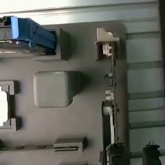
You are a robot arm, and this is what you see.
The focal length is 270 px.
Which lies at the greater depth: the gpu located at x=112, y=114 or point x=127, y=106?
point x=127, y=106
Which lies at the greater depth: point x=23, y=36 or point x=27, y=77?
point x=27, y=77
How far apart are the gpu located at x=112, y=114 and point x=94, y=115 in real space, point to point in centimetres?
8.1
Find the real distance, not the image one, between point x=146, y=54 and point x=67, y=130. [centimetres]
14.5
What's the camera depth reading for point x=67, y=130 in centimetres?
36.4
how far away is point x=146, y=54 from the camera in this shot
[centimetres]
34.9
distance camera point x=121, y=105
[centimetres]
35.5
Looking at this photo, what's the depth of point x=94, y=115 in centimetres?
35.9
